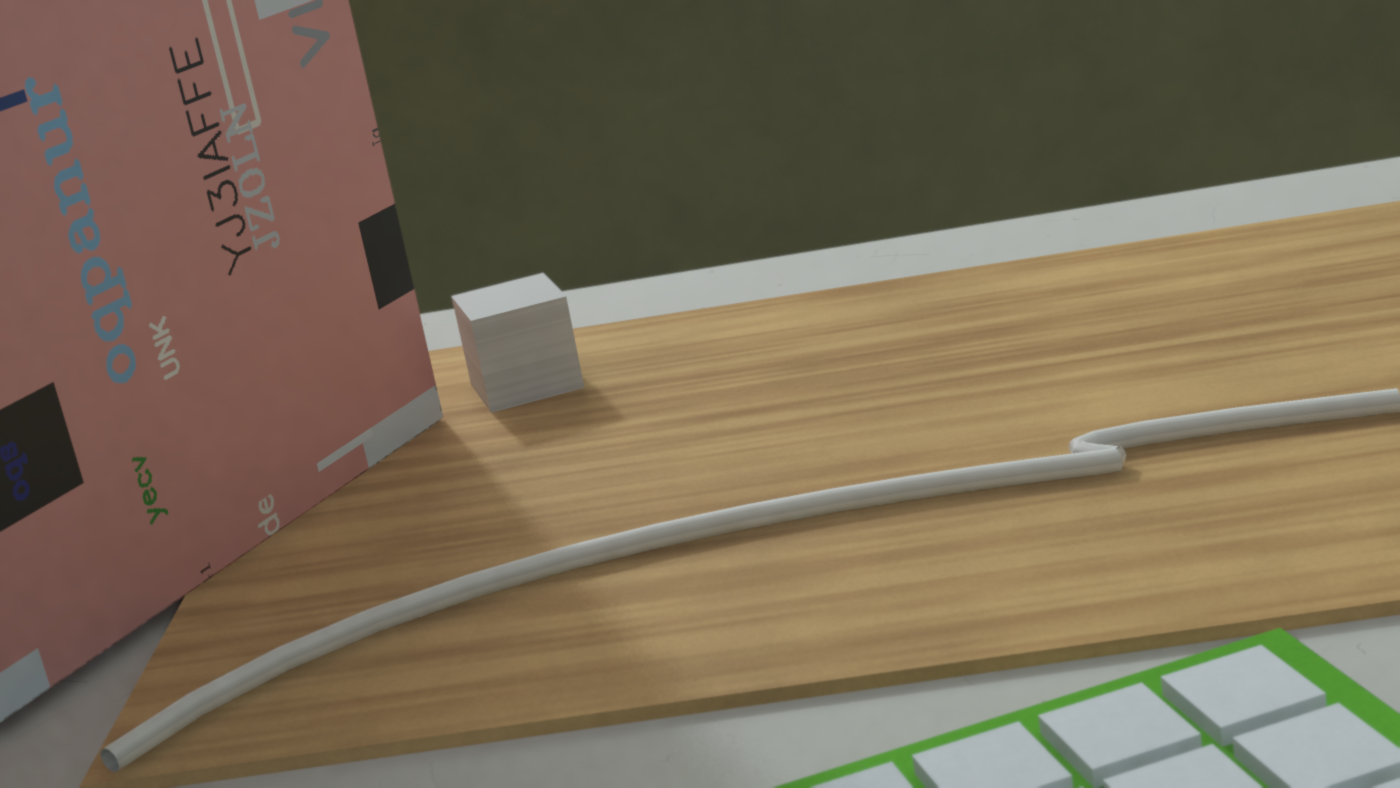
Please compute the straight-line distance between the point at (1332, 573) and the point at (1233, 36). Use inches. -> About 23.4 in apart.
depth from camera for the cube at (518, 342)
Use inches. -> I'd say 18.4 in.
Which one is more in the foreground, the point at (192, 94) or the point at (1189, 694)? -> It looks like the point at (1189, 694) is nearer.
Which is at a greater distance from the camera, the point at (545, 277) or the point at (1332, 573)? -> The point at (545, 277) is the farther one.
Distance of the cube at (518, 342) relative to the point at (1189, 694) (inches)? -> 8.9 in
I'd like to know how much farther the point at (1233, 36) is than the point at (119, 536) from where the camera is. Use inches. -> By about 19.6 in.
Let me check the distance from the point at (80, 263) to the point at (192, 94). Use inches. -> About 1.8 in.
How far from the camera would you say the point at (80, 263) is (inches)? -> I'd say 14.7 in.
